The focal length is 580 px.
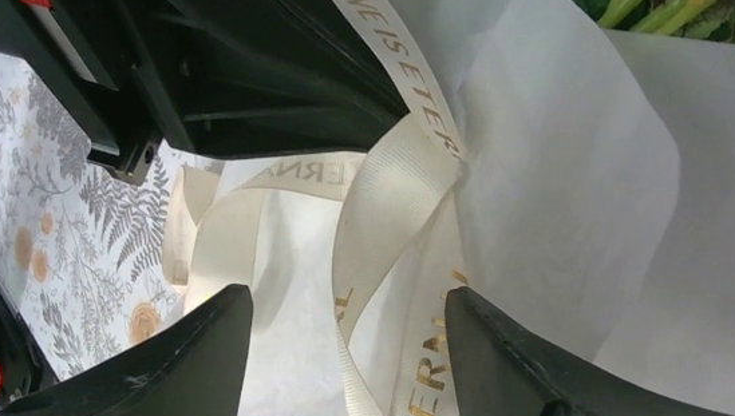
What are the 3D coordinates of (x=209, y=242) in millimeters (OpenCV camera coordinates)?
(-66, 15, 241)

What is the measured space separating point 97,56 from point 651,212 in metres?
0.133

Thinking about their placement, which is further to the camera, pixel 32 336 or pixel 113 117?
pixel 32 336

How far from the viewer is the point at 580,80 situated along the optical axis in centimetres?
14.8

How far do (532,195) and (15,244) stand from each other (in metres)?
0.521

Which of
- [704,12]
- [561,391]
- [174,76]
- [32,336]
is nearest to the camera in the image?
[561,391]

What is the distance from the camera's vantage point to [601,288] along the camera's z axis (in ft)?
0.471

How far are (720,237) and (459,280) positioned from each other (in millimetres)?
66

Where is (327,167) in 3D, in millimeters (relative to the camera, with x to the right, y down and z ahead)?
(-14, -14, 201)

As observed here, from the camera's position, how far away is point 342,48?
0.166 m

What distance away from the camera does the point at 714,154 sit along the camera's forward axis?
12.9cm

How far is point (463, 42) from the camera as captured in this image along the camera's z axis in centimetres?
18.3

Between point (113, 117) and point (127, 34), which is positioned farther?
point (113, 117)

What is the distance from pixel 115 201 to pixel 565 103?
1.143 feet

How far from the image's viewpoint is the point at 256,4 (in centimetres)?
14.6

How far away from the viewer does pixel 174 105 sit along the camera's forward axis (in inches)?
6.58

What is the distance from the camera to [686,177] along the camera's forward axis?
0.133 metres

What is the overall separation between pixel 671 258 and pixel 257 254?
168mm

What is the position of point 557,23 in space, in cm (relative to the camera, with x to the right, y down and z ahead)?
(4.9, -4.8, 15.2)

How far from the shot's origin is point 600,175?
144 mm

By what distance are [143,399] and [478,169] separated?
119 millimetres

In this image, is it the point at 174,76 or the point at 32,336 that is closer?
the point at 174,76

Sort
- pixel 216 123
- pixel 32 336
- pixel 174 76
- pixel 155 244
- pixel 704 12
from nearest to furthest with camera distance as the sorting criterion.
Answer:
pixel 704 12
pixel 174 76
pixel 216 123
pixel 155 244
pixel 32 336
